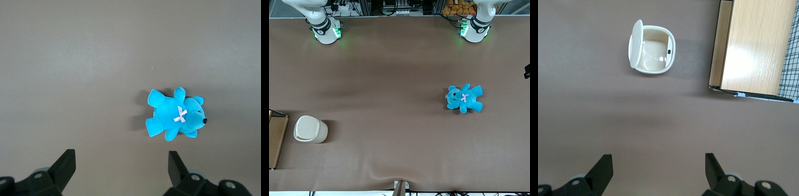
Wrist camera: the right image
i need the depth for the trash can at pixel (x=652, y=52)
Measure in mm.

566 mm.

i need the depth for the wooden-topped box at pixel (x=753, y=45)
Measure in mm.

404 mm.

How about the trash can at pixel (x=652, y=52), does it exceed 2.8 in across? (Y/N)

Y.

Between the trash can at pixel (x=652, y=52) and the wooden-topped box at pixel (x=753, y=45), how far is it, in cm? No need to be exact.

33 cm.

